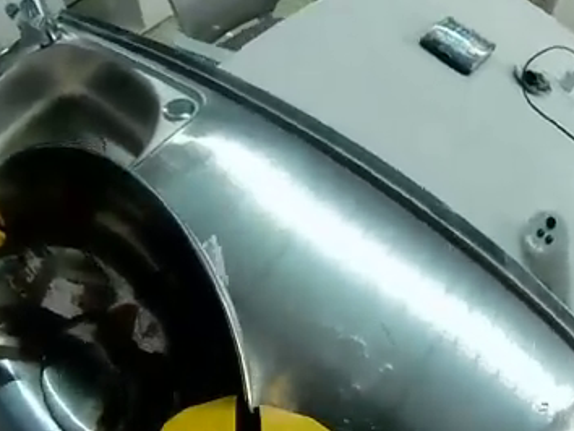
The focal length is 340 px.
From where the picture was taken, pixel x=302, y=76 is about 460 mm away.
Seen from the camera, pixel x=316, y=7 lies at a depth of 571 mm.
The camera sees pixel x=161, y=23 at a depth of 1746 mm.
The estimated depth of the bowl at x=72, y=321 from the camera is 151 mm.
The camera is separated from pixel x=263, y=86 by 444 mm.
Pixel x=86, y=109 and pixel x=21, y=196 differ in depth, and the closer of them is pixel x=21, y=196.
The z-distance from the camera to pixel x=182, y=65 is 400 mm.
